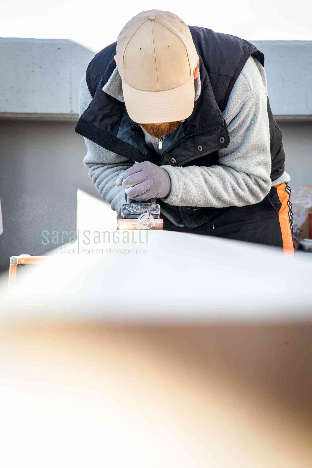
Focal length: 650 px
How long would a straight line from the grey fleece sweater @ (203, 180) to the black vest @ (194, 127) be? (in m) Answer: approx. 0.14 m
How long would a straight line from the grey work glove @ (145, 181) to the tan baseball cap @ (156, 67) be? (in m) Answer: approx. 0.27 m
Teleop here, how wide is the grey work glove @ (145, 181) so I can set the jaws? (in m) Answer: approx. 0.10 m
